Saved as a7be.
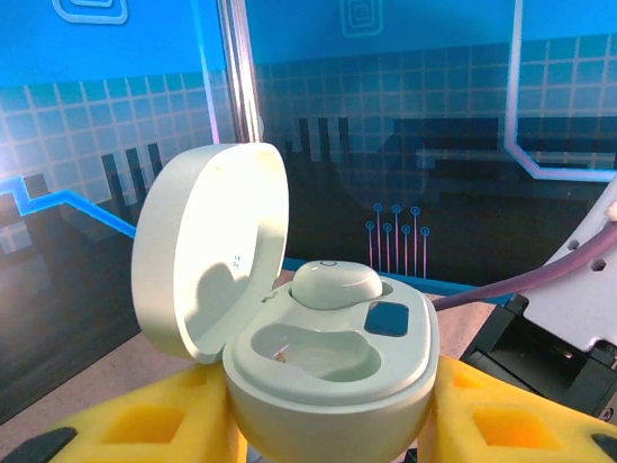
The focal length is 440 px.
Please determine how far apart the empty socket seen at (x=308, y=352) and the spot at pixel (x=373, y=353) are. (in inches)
0.5
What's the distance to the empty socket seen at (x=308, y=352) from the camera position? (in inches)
3.2
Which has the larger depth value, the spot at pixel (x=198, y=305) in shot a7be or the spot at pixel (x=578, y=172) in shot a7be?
spot at pixel (x=578, y=172) in shot a7be
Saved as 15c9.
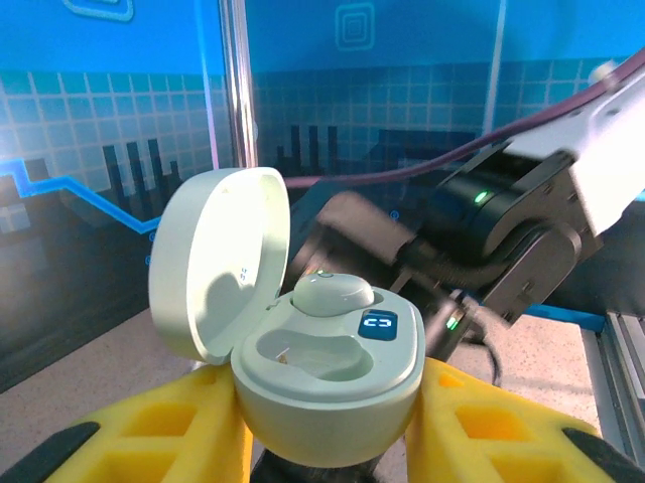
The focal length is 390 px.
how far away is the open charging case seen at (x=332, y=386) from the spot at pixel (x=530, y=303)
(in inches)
6.6
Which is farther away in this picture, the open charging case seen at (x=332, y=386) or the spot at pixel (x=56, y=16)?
spot at pixel (x=56, y=16)
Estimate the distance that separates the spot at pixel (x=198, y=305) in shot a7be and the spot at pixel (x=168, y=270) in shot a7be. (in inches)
1.0
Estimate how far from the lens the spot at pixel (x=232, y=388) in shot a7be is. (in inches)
2.9
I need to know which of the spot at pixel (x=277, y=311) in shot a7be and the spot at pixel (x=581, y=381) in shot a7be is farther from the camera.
spot at pixel (x=581, y=381) in shot a7be
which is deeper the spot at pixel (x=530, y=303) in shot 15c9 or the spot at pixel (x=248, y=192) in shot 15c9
spot at pixel (x=530, y=303) in shot 15c9
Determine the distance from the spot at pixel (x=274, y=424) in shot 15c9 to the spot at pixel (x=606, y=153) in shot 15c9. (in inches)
8.3
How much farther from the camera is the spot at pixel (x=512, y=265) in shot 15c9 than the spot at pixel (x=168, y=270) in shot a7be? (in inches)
4.8
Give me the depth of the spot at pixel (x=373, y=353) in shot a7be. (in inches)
3.1
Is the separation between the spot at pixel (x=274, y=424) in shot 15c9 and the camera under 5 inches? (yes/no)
Yes.
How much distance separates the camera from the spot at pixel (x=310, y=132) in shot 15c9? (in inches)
31.9
